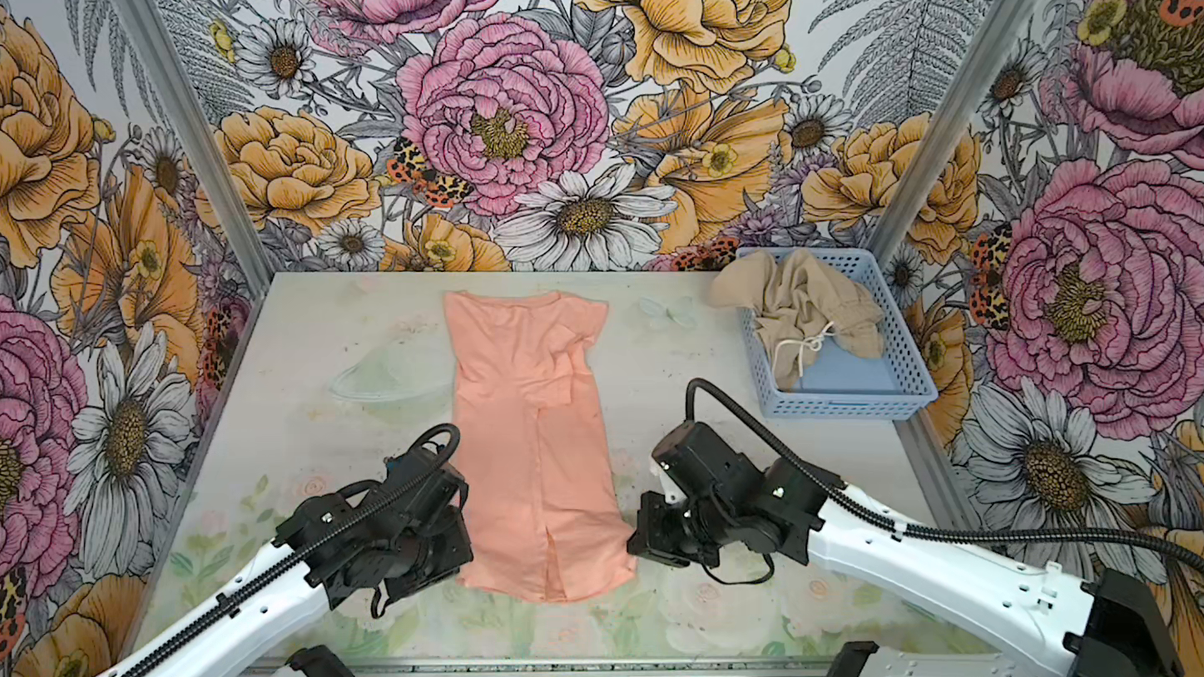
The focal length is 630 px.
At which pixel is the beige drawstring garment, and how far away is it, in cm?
(793, 302), 108.8 cm
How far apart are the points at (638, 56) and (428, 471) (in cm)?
70.1
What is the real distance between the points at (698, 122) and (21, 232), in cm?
92.1
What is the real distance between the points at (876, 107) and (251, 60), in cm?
97.0
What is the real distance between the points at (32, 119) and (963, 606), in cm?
101.0
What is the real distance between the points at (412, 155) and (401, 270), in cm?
26.4
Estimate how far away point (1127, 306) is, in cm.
72.7
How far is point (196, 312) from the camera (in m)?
1.045
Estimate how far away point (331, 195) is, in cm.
113.4
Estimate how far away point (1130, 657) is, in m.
0.402
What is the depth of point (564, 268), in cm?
127.7
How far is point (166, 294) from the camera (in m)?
0.962
